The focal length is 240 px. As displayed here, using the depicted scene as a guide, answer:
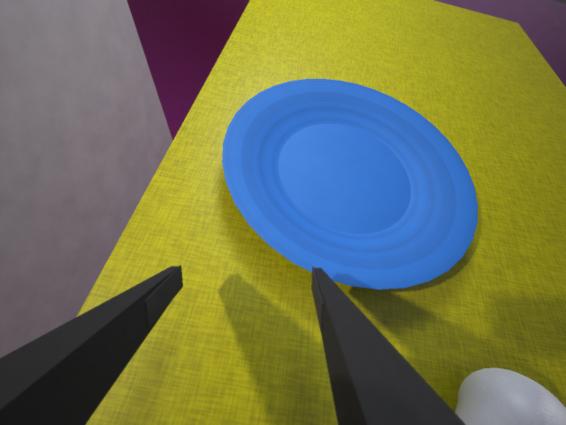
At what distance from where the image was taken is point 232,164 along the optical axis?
18.8cm

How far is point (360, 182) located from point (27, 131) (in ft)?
1.885

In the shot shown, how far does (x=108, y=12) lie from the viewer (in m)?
0.545

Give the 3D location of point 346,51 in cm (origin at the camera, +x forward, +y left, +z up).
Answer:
(34.1, -8.9, 22.6)

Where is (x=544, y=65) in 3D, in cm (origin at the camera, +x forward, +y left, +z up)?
(42.0, -45.4, 25.6)

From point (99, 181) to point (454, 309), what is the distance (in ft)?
2.515

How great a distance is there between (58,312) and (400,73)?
0.865m

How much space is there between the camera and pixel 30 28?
39.9 cm

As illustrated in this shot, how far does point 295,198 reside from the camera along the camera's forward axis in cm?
20.2

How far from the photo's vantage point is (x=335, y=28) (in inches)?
14.57

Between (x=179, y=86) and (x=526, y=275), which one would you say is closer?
(x=526, y=275)

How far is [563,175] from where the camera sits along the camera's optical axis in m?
0.277

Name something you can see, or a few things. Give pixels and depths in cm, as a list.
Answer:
- plate (349, 183): 21.8 cm

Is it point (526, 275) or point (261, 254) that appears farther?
point (526, 275)

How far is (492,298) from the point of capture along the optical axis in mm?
188

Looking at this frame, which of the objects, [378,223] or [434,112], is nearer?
[378,223]

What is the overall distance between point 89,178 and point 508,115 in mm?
822

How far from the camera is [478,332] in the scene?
174mm
